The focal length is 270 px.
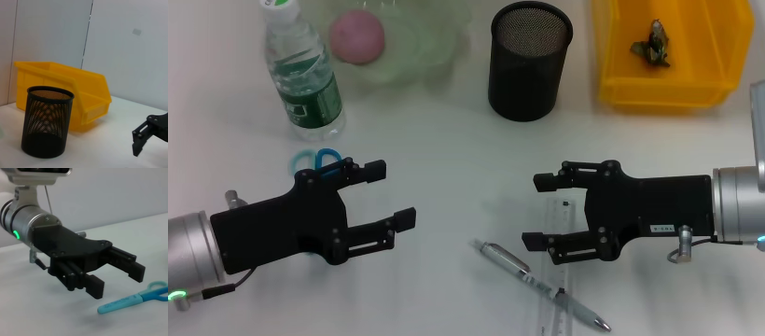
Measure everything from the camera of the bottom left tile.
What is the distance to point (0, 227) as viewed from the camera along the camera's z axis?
80.2 cm

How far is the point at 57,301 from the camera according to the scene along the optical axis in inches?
17.44

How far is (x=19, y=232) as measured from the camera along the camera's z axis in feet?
1.168

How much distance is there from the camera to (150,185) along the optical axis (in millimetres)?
831

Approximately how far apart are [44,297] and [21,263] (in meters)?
0.199

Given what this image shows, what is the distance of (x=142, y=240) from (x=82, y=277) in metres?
0.409

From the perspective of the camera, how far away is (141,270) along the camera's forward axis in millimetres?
302

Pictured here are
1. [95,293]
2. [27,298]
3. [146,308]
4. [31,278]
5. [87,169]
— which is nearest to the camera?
[95,293]

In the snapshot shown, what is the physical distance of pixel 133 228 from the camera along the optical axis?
764 millimetres

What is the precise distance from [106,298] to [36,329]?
4.51 inches

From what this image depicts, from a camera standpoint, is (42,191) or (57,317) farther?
(42,191)

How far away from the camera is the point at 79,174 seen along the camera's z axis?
0.786m

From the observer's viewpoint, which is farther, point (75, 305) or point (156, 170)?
point (156, 170)

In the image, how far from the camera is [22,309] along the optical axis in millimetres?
440

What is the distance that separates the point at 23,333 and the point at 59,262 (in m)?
0.145

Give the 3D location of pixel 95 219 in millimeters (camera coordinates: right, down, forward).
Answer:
(37, -101, 841)

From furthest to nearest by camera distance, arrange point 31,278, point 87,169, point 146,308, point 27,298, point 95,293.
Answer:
1. point 87,169
2. point 31,278
3. point 27,298
4. point 146,308
5. point 95,293

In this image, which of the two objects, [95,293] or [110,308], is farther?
[110,308]

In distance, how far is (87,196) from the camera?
81.2 centimetres

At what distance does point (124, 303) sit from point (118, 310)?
0.012 m

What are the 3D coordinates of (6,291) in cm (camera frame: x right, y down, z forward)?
(-14.3, 7.3, 51.6)

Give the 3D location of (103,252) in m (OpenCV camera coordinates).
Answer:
(0.023, 0.001, 0.315)

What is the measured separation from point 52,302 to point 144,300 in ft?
0.491
